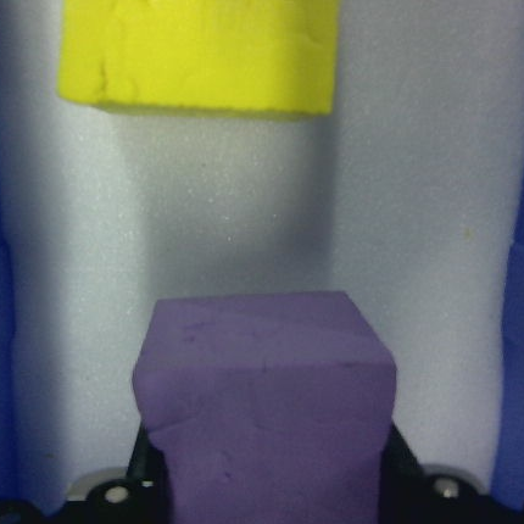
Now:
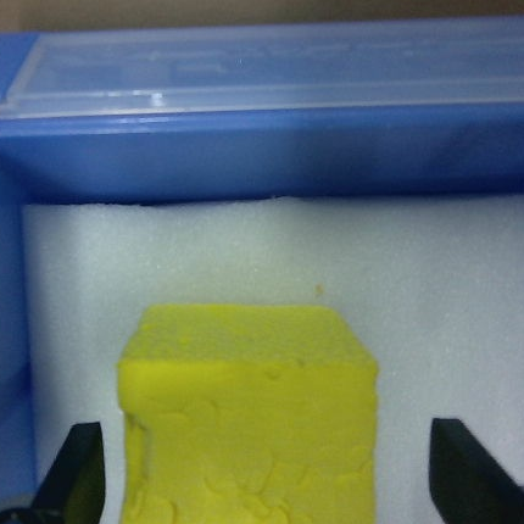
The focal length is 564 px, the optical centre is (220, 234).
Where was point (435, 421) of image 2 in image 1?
on the gripper
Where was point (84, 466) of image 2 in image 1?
on the gripper
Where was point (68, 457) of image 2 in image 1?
on the gripper
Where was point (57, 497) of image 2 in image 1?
on the gripper
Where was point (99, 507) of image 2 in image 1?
on the gripper
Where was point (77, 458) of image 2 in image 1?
on the gripper
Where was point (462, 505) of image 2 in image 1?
on the gripper
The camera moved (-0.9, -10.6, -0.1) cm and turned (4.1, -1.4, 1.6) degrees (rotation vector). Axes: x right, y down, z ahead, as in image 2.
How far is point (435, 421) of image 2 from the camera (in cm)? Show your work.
In image 1: it moves with the camera, so can't triangulate
Depth by eye ≈ 13.9 cm
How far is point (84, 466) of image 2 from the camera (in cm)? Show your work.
In image 1: it moves with the camera, so can't triangulate
Depth by eye ≈ 12.4 cm
